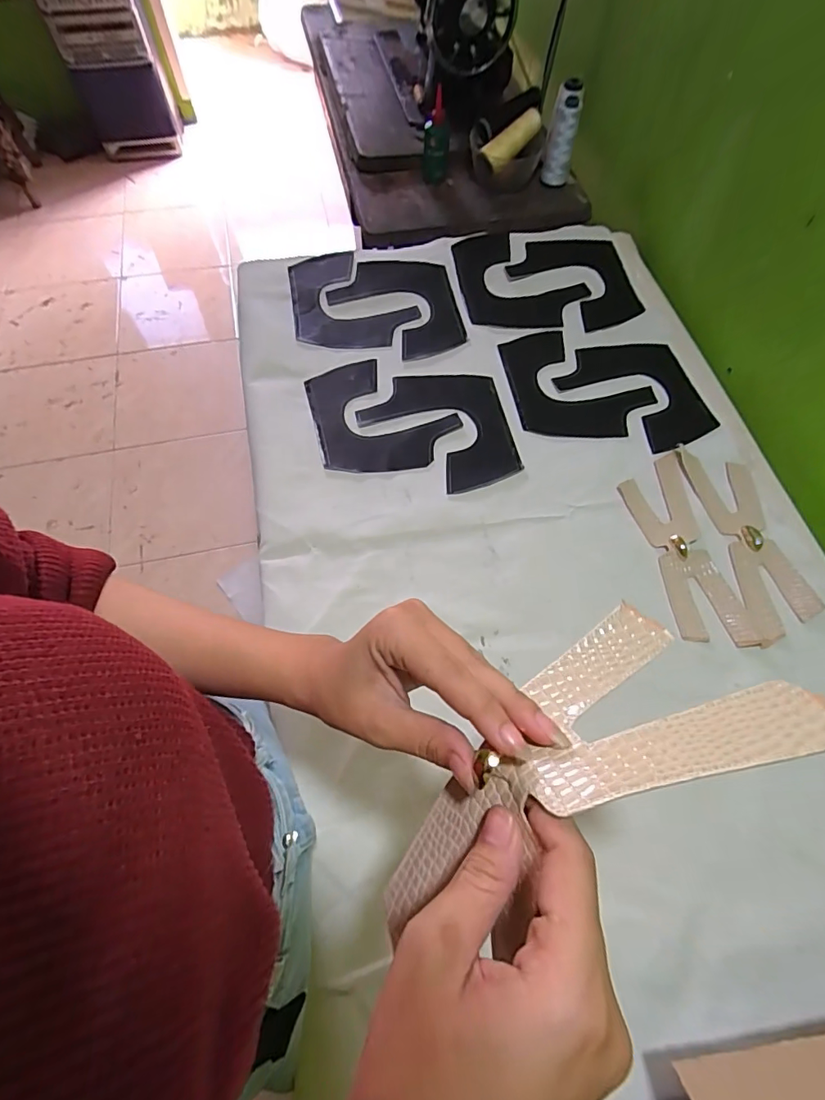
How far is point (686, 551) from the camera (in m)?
0.534
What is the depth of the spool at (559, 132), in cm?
79.4
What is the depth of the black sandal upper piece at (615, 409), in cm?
63.5
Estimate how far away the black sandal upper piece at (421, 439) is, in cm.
60.9
